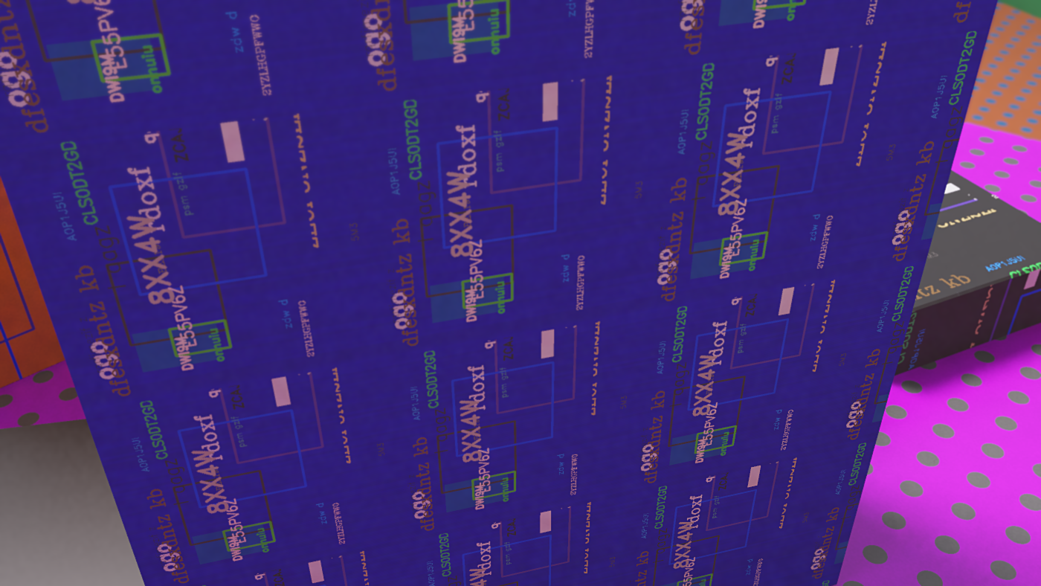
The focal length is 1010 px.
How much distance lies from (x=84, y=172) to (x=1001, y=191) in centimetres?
40.5

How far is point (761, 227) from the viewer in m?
0.194

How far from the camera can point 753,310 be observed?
20.6 cm

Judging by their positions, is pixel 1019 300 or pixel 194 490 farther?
pixel 1019 300

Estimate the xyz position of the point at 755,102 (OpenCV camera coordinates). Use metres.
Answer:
(0.041, -0.033, 0.177)

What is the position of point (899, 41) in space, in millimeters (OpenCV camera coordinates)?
(67, -45, 178)

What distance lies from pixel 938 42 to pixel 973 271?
0.186 m

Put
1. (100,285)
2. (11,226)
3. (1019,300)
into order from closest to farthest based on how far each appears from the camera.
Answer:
(100,285)
(11,226)
(1019,300)

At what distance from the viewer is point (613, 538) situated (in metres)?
0.236

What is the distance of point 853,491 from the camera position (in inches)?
9.90

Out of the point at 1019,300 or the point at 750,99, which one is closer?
the point at 750,99

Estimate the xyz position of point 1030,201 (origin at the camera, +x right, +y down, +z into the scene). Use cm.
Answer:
(22.2, -4.0, 43.8)

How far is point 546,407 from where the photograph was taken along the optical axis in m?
0.206

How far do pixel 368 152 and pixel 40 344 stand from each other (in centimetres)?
23.3

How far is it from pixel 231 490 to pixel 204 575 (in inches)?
0.96

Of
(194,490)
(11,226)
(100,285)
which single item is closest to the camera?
(100,285)

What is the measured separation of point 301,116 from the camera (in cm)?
15.6

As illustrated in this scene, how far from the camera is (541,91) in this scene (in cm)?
16.5

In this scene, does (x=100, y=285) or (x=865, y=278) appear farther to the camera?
(x=865, y=278)

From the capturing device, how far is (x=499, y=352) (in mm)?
194

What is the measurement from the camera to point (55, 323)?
165mm

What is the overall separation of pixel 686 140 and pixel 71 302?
4.22 inches

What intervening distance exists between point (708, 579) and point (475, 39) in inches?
6.29
